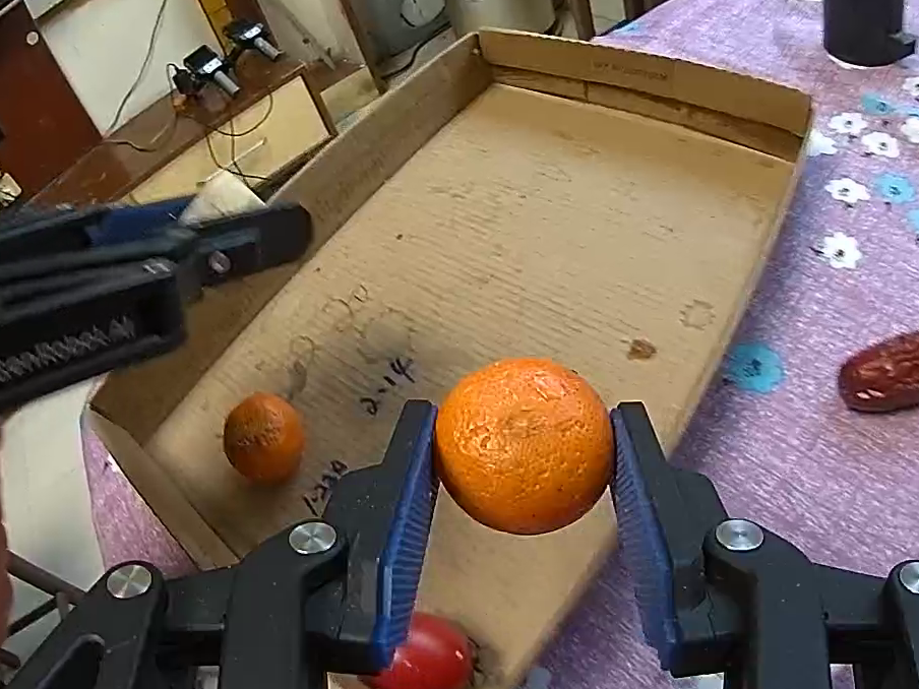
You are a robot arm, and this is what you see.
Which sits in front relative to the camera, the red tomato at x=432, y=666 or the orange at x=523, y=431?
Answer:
the orange
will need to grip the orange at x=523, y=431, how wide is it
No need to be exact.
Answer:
32 mm
